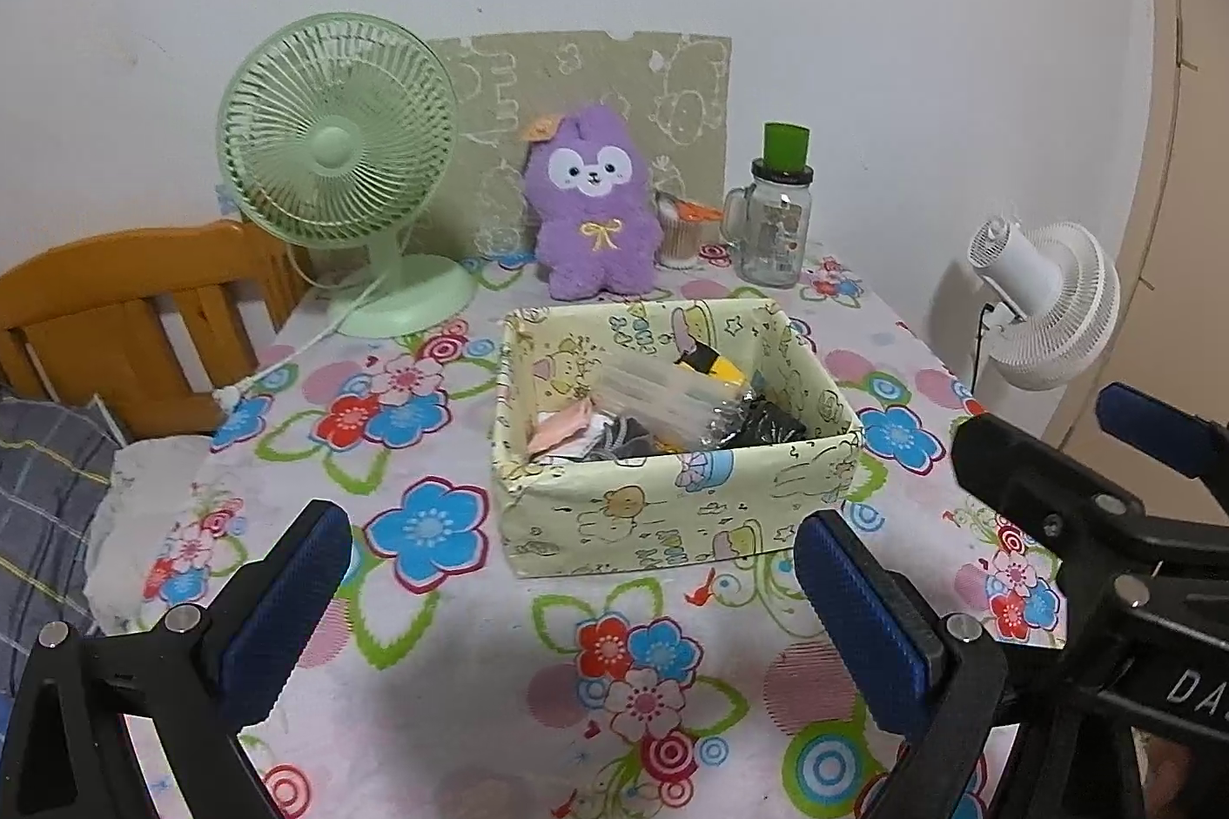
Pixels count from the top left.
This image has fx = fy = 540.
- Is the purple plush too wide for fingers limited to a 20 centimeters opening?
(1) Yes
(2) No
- (2)
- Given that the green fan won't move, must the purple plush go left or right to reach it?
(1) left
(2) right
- (1)
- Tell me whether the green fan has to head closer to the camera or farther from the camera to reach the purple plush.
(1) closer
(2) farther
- (2)
